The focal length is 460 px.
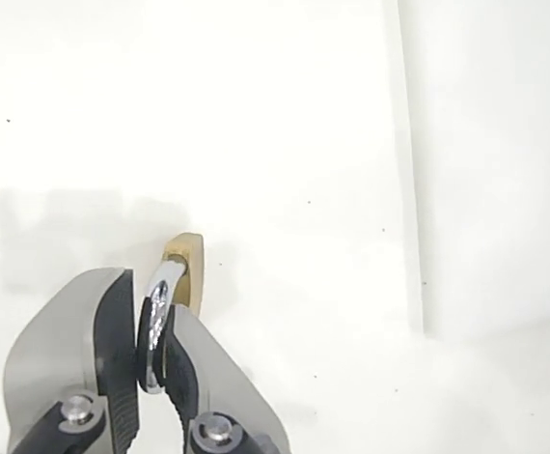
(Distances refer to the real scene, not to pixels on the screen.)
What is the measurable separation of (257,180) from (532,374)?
6.20 inches

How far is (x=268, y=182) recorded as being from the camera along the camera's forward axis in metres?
0.178

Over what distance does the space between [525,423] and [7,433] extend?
0.233 meters

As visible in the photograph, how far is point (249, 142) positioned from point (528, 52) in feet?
0.377

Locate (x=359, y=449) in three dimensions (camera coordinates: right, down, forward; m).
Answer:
(0.039, 0.097, 0.203)

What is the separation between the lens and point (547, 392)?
23.3 cm

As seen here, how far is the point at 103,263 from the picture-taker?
0.159 metres

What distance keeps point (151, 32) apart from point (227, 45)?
2.6 centimetres

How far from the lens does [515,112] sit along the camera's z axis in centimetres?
21.1

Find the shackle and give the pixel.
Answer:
(152, 333)

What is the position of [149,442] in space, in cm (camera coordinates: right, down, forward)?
(-4.8, 8.6, 17.0)

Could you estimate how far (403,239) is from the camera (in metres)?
0.199

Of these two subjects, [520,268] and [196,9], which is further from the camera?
[520,268]

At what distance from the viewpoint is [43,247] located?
0.496ft

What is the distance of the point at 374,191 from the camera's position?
19.3cm

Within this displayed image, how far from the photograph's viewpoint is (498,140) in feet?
0.686

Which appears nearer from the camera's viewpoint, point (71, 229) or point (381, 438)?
point (71, 229)

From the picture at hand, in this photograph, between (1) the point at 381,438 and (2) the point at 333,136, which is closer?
(2) the point at 333,136
